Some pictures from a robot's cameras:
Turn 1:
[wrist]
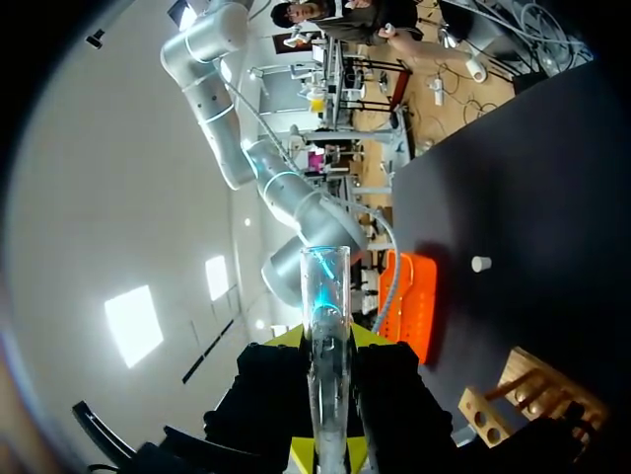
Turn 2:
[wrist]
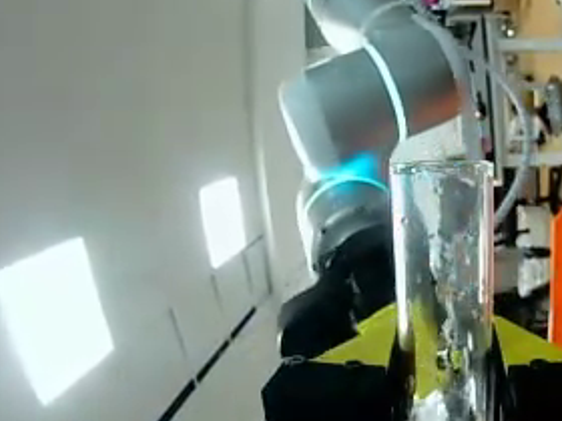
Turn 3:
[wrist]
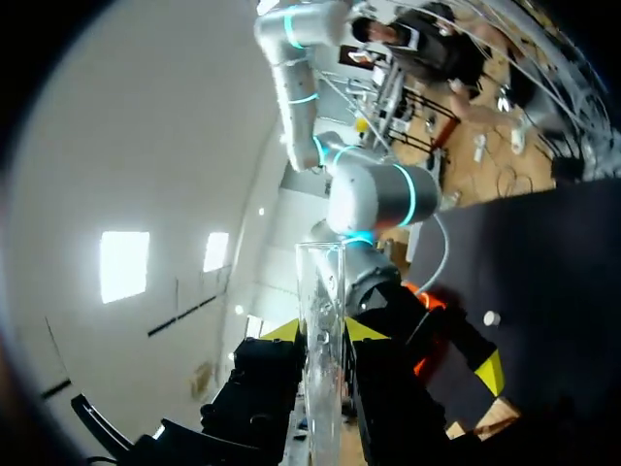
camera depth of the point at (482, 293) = 28.4 cm
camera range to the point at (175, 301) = 206.0 cm
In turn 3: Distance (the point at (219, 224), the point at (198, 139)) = 145.8 cm
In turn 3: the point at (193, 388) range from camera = 254.5 cm
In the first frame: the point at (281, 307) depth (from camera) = 546.7 cm
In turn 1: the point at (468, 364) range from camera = 25.8 cm
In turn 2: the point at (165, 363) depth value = 248.9 cm
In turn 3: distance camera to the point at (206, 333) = 304.9 cm
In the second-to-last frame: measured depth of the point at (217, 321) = 317.6 cm
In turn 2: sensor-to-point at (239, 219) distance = 362.7 cm
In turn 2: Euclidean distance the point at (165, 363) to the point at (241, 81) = 247.8 cm
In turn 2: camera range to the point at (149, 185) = 255.3 cm
